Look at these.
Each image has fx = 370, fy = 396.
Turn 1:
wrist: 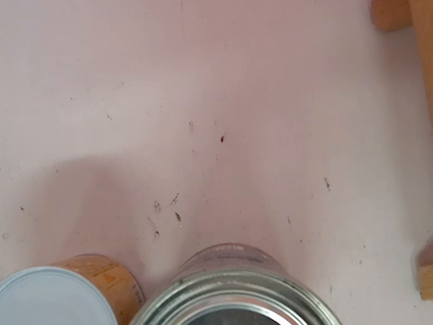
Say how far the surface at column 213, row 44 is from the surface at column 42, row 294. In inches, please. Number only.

6.8

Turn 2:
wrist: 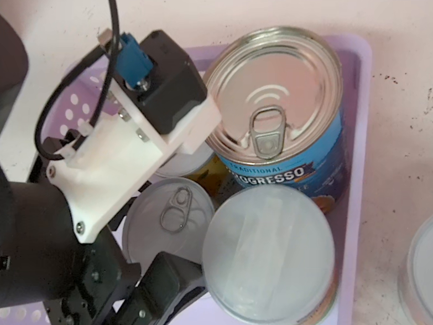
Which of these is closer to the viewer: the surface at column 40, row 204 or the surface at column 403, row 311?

surface at column 40, row 204

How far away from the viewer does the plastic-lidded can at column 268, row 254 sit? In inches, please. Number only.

8.2

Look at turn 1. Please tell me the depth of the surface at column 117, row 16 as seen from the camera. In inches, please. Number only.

10.2

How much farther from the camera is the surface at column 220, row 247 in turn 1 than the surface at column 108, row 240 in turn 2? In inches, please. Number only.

1.6

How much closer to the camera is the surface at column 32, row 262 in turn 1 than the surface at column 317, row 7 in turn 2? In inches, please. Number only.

5.6

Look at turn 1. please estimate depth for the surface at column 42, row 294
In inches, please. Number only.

7.0

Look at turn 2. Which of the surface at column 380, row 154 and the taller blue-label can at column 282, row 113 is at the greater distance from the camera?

surface at column 380, row 154

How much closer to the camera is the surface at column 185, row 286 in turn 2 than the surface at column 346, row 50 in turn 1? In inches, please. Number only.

2.2

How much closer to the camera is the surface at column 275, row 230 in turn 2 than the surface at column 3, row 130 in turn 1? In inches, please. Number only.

1.6

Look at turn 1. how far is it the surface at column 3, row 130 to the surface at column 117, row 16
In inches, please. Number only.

4.1

